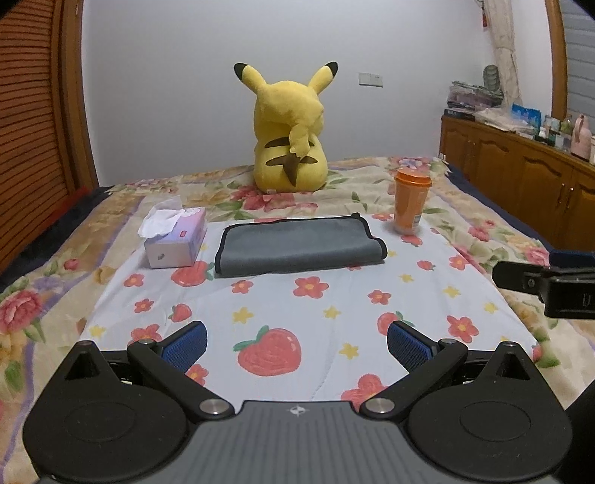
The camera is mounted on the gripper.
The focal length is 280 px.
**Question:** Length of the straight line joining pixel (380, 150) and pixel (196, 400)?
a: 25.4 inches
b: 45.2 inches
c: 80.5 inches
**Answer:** c

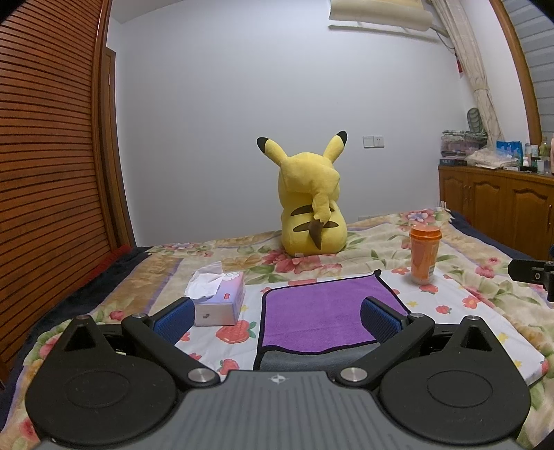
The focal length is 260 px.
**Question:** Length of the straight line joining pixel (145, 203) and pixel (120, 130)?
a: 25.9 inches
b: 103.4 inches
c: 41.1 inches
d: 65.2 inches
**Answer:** a

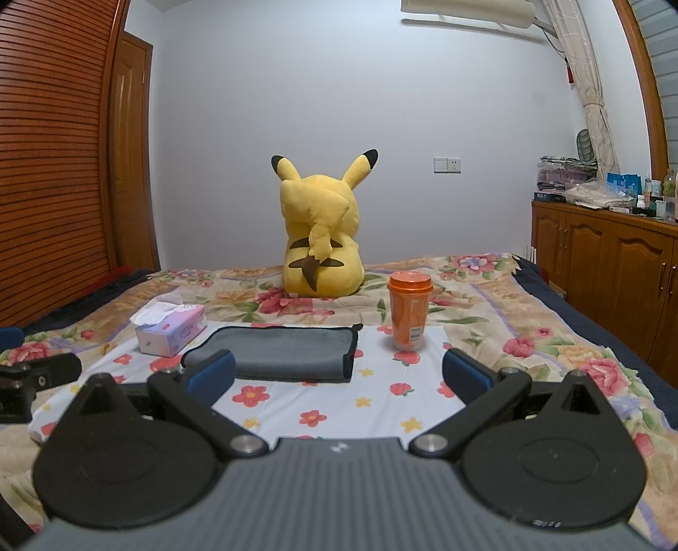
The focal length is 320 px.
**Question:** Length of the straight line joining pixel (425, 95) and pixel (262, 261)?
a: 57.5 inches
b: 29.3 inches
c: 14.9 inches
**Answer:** a

